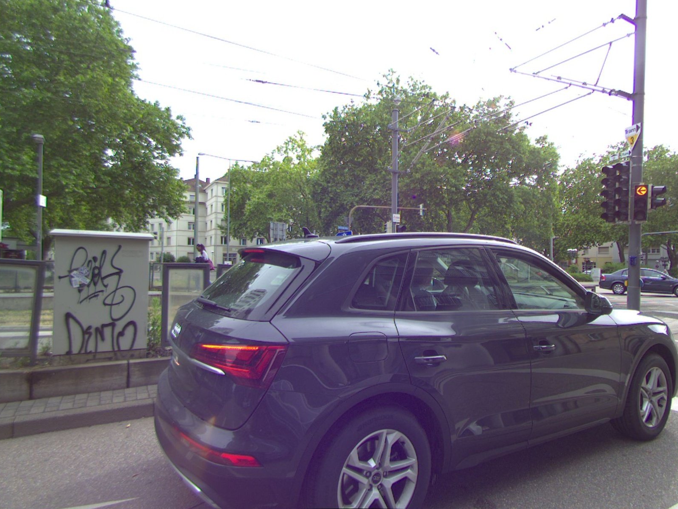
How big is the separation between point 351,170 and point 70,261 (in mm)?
43766

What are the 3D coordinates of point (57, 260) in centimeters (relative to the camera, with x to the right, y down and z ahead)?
(-266, 5, 407)

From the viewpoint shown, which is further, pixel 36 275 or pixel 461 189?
pixel 461 189

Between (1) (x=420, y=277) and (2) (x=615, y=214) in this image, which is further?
(2) (x=615, y=214)

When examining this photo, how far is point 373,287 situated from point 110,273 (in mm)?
3066

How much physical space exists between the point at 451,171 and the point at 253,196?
27963 mm

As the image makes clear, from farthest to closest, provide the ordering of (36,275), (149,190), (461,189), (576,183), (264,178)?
(576,183) > (264,178) > (461,189) > (149,190) > (36,275)

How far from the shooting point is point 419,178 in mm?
36022

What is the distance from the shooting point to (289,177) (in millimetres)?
54346

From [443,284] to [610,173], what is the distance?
8767 mm

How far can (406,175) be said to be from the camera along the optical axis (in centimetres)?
3753

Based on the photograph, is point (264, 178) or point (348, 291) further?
point (264, 178)

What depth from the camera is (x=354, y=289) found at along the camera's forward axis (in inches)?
87.0

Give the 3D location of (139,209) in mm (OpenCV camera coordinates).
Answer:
(-14886, -3223, 31938)

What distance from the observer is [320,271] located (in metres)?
2.19

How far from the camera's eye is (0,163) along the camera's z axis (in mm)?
22141

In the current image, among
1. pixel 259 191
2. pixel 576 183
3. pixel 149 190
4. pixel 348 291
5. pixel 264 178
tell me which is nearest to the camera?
pixel 348 291

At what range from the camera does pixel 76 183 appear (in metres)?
31.4

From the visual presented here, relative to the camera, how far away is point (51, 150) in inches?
995

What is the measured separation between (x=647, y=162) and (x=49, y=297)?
77893 millimetres

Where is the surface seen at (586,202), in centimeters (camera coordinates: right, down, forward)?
(4429, -881, 7284)

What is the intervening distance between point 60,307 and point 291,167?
4919 centimetres

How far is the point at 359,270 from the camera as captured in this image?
90.7 inches
